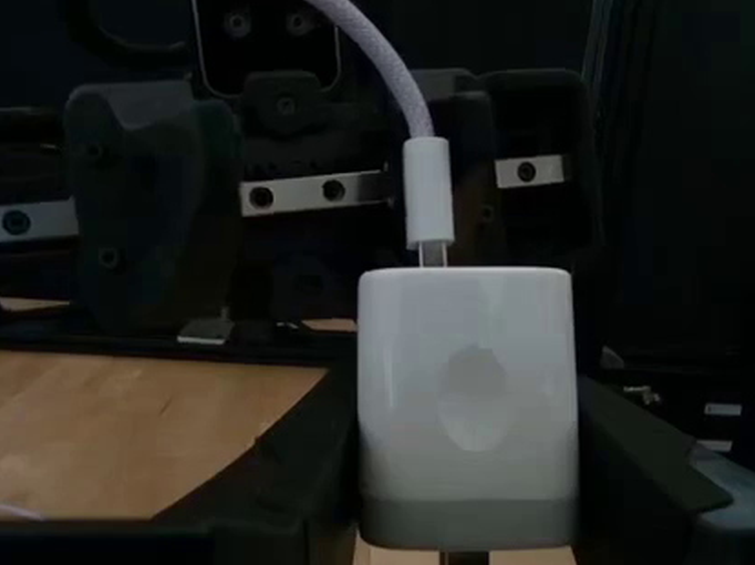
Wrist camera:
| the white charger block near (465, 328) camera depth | 8.3 centimetres |
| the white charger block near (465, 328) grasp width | 3.1 centimetres |
